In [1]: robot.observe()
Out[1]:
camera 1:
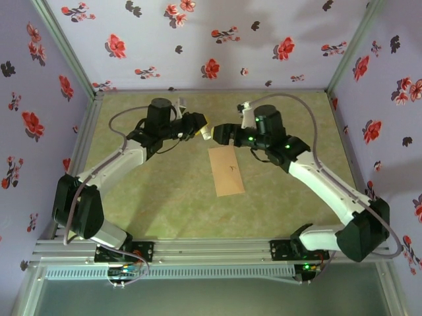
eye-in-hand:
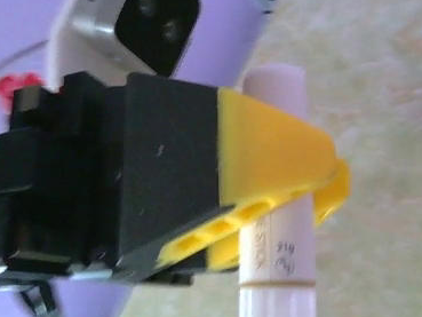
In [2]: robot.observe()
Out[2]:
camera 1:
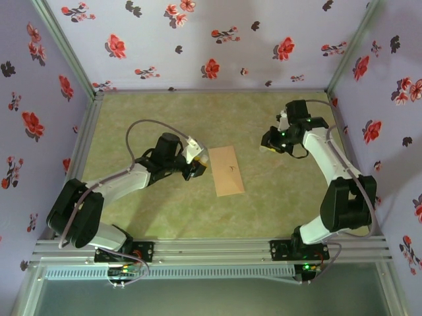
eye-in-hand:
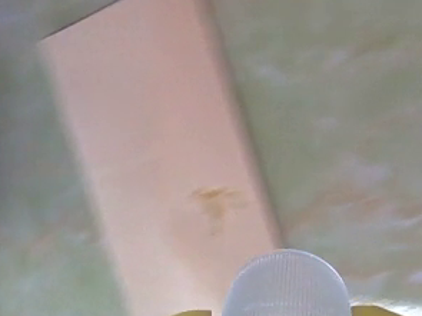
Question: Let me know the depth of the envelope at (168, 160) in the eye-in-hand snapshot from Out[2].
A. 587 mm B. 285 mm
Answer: B

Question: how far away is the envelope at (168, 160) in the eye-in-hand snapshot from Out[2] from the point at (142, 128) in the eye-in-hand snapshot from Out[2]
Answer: 22 mm.

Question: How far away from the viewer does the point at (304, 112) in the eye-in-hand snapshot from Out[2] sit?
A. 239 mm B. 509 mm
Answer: A

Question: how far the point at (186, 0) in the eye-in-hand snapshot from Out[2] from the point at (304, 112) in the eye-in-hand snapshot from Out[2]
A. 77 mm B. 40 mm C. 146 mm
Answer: A

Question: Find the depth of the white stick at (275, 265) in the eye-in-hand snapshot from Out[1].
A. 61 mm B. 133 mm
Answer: B

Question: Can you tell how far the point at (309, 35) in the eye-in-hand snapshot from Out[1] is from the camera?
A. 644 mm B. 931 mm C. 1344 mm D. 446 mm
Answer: A

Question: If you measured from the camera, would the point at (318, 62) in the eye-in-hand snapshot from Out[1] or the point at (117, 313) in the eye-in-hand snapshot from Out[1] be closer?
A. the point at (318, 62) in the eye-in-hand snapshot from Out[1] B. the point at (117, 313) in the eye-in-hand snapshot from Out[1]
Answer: A

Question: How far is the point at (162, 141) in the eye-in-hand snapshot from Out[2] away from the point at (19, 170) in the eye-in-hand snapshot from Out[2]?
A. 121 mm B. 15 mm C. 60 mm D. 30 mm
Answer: A

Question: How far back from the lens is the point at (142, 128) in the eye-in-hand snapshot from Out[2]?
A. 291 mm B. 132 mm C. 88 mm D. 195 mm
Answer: A

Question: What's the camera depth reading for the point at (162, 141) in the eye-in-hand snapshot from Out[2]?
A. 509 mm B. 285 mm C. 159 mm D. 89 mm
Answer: B

